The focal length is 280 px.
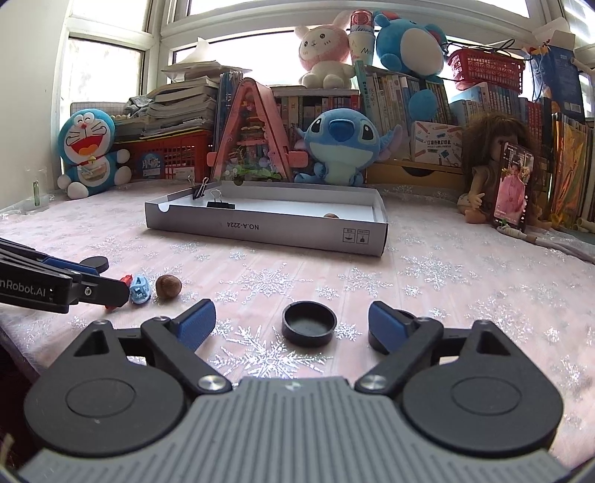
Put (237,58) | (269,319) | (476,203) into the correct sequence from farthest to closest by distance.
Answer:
(237,58) → (476,203) → (269,319)

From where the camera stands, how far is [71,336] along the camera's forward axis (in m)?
0.131

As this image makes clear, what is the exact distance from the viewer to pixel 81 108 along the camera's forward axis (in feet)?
1.898

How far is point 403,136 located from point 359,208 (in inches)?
10.35

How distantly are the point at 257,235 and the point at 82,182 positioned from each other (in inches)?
24.14

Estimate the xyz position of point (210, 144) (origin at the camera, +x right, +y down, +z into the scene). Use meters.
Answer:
(-0.217, -0.238, 0.660)

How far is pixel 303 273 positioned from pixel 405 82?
1.954ft

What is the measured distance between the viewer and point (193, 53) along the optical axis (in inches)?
24.05

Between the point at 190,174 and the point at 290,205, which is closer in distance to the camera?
the point at 290,205

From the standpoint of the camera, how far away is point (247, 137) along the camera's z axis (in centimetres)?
54.7

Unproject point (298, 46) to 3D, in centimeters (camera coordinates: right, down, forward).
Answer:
(1.2, -60.7, 73.2)

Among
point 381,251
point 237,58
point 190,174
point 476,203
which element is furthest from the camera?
point 237,58

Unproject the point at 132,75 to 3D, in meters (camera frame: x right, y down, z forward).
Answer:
(-0.605, -0.600, 0.770)

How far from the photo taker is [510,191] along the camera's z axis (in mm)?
388

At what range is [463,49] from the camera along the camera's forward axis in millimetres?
486

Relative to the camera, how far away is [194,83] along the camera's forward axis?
0.585 m

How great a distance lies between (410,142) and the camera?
1.896ft

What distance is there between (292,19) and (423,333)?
954 mm

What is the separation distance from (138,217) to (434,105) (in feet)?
2.113

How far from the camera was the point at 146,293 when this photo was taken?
0.598ft

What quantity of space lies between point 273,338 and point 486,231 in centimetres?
38.6

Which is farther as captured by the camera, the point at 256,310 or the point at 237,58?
the point at 237,58
